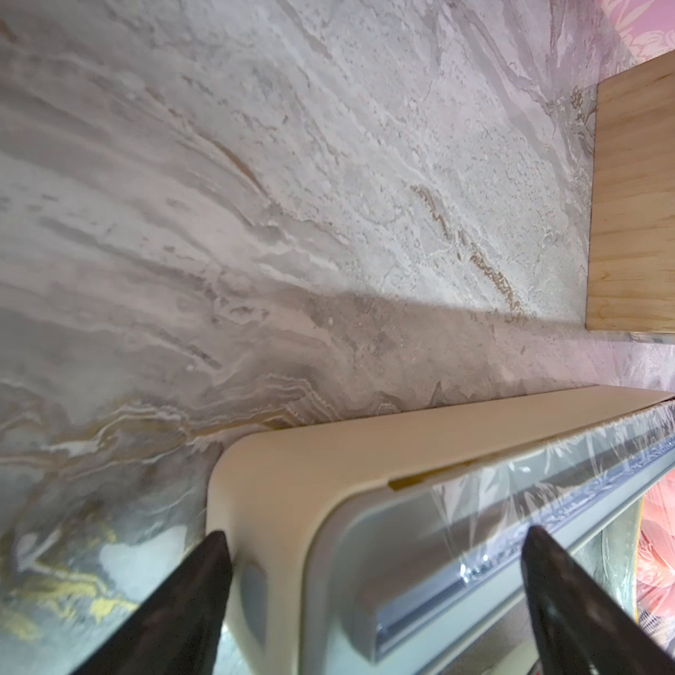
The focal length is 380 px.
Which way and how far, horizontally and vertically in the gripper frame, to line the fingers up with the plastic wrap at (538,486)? 5.9 cm to the right, then 2.3 cm down.
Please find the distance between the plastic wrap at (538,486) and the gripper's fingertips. 7.4 cm.
